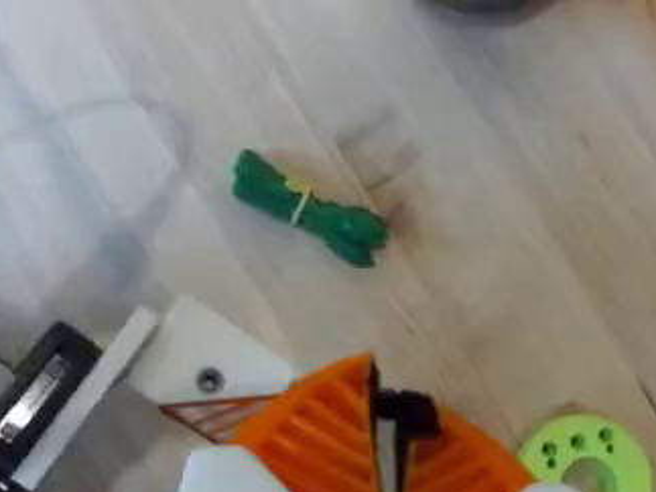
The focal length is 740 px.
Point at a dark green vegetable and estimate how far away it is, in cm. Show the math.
Pixel: (309, 204)
Endpoints: (233, 173), (380, 247)
Size in pixels = sqrt((380 - 233)**2 + (247 - 173)**2) = 165 px
Real size ~ 9.7 cm
Depth = focal length * real size / size in pixels = 740 * 9.7 / 165 = 43.5 cm
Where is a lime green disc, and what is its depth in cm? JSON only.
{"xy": [602, 476], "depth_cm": 47.3}
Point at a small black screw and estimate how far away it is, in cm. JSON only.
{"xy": [411, 417], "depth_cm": 18.1}
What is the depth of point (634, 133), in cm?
50.2
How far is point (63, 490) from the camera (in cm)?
43.1
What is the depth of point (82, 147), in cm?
44.4
